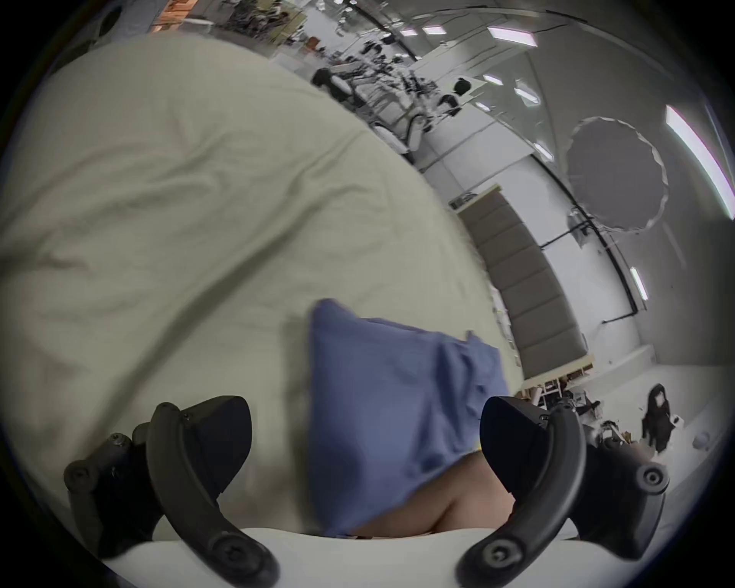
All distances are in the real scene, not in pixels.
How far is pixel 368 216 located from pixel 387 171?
12.99 inches

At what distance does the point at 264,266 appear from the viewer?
14.6 centimetres

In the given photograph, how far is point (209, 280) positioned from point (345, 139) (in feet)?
1.603

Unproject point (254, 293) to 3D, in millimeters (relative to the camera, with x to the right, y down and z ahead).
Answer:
(-75, -1, 132)

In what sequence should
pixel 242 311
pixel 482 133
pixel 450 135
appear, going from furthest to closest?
pixel 450 135 > pixel 482 133 > pixel 242 311

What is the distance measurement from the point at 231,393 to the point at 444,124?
477.9 cm

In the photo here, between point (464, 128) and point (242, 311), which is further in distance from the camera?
point (464, 128)

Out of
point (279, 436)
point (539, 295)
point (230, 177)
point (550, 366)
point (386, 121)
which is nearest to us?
point (279, 436)

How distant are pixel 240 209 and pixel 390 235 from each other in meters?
0.236

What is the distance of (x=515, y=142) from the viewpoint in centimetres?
206.5

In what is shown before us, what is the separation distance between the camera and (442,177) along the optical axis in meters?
2.942

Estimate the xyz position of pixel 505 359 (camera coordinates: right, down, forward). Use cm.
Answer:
(47.9, 22.3, 63.5)

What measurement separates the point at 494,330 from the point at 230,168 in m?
0.779

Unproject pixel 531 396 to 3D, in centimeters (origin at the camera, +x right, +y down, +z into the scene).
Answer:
(180.1, 111.5, 177.4)

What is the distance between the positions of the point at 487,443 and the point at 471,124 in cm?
432.8

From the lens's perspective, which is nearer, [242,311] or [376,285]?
[242,311]

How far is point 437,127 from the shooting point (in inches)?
128.57

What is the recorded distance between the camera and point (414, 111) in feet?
6.514

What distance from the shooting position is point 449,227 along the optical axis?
811 millimetres

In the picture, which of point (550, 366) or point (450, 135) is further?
point (450, 135)

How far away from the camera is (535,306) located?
0.869m

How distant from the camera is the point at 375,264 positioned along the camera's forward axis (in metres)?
0.262

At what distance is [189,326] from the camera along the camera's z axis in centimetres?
9.1
